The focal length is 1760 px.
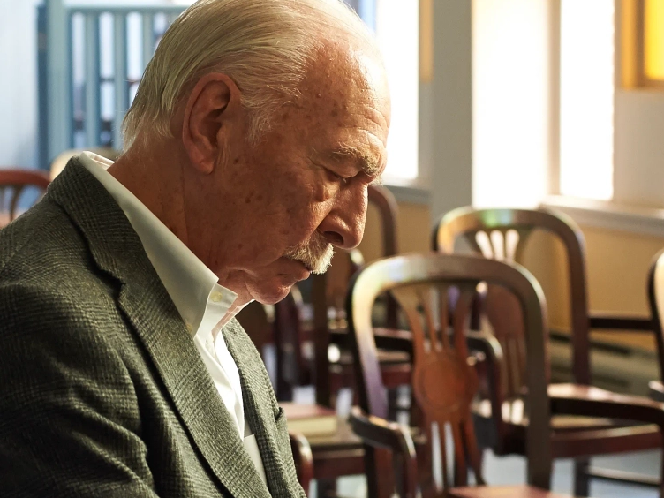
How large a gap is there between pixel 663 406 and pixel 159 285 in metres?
2.41

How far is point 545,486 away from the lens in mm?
3760

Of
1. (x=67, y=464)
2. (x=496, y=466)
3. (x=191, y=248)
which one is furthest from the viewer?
(x=496, y=466)

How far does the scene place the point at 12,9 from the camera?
35.7 ft

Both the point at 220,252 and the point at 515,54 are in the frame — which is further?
the point at 515,54

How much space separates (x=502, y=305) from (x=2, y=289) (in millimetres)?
3237

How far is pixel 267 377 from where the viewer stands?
6.23 feet

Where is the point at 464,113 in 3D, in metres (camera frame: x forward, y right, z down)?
(7.37, 0.55, -0.56)

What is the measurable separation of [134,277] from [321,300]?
126 inches

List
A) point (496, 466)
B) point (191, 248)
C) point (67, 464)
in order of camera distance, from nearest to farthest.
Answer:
point (67, 464), point (191, 248), point (496, 466)

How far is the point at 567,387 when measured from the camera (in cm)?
428

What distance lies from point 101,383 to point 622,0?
5704mm

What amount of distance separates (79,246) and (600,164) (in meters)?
5.89

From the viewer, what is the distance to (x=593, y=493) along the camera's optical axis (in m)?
5.49

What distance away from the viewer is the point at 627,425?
170 inches

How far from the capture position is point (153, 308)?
1534mm

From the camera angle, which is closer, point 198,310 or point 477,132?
point 198,310

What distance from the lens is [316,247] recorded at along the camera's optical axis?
1655 mm

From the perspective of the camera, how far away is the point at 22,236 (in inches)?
61.0

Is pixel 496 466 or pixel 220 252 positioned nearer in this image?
pixel 220 252

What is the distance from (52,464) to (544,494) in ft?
7.17

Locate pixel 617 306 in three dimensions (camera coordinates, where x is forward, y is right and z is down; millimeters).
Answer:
(6833, 1095, 225)

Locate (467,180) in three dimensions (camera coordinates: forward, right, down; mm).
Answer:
(7417, 563, -283)
